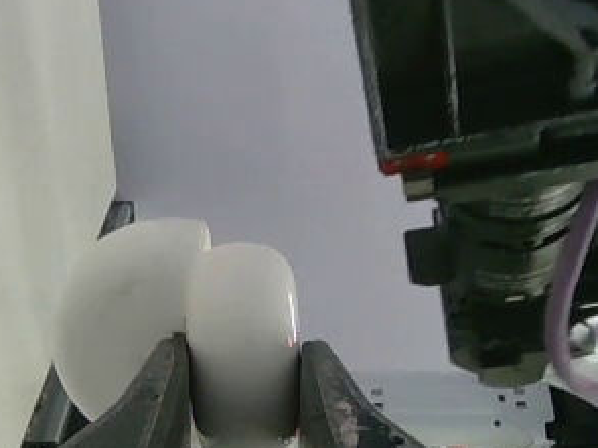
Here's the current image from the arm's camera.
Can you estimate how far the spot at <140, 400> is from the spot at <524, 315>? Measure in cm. 27.1 cm or so.
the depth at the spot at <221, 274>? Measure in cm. 13.8 cm.
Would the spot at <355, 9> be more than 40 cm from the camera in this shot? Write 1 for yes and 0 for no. 0
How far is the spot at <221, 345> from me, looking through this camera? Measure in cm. 13.3 cm from the camera.
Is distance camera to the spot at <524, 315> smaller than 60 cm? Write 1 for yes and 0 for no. 1
